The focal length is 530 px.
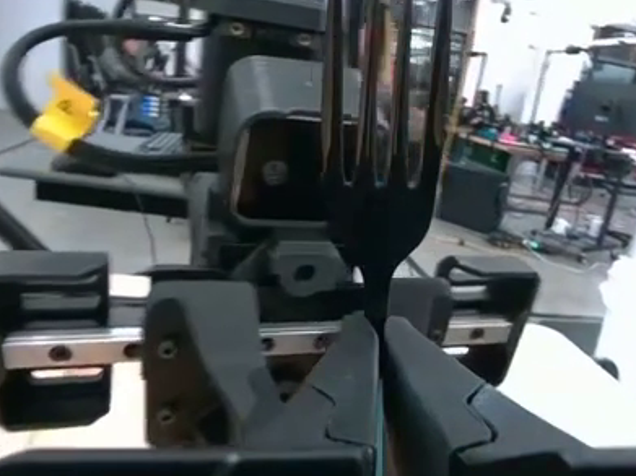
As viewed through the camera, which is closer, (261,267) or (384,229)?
(384,229)

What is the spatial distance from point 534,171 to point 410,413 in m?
5.24

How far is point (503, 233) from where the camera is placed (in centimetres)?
443.4

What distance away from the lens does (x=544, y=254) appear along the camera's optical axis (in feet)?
13.67

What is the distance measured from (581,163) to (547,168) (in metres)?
0.51

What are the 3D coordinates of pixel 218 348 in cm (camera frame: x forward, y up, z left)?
(14.0, -2.9, 2.6)

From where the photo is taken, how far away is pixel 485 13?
4887mm

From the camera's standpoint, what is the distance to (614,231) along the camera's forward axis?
432.0cm

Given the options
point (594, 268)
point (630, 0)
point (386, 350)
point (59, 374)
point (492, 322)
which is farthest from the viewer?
point (630, 0)

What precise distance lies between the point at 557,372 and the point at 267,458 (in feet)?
1.94

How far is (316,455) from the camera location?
35mm

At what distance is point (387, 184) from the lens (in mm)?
101

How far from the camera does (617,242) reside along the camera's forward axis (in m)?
4.28

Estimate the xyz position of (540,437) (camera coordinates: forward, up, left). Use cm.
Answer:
(5.9, -2.3, -2.6)

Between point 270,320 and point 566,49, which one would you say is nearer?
point 270,320

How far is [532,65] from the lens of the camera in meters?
4.88

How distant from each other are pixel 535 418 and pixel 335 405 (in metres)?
0.03

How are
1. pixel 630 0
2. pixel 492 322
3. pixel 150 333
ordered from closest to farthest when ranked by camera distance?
pixel 150 333, pixel 492 322, pixel 630 0

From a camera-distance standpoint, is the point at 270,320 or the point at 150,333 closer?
the point at 150,333

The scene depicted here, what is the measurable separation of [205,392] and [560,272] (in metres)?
4.03

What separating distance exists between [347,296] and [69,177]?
94.1 centimetres

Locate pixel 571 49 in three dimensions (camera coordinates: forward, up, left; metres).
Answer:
(4.637, 1.684, -2.269)

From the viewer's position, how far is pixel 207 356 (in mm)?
137
